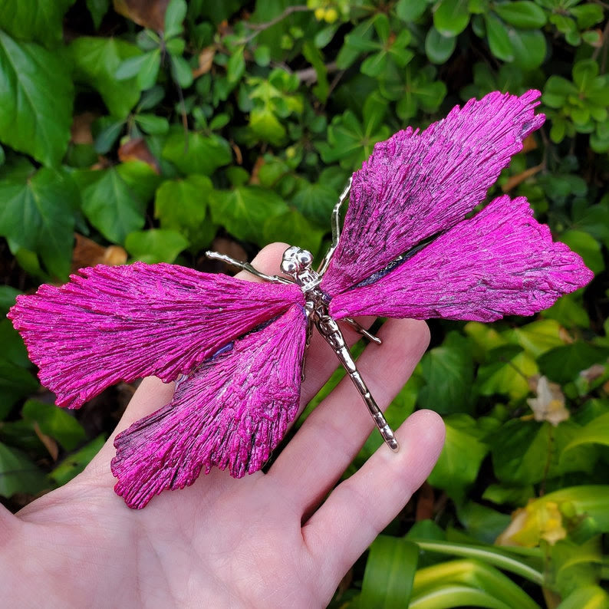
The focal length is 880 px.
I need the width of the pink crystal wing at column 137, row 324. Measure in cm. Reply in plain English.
For the pink crystal wing at column 137, row 324, the width is 3.1 centimeters.
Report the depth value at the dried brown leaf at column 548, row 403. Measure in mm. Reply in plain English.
Relative to the camera, the dried brown leaf at column 548, row 403 sits at a depth of 306 millimeters.
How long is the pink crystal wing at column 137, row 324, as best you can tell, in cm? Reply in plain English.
Tip to tip, the pink crystal wing at column 137, row 324 measures about 7.9 centimeters.
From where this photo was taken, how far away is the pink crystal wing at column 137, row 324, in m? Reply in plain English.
Measured from the camera, the pink crystal wing at column 137, row 324 is 0.251 meters away.
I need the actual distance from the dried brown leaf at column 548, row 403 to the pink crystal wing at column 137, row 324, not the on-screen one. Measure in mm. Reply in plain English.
A string stretched from the dried brown leaf at column 548, row 403 to the pink crystal wing at column 137, row 324 would measure 146 millimeters.
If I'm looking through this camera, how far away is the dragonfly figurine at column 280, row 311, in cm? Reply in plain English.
In this image, the depth of the dragonfly figurine at column 280, row 311 is roughly 26.6 centimeters.
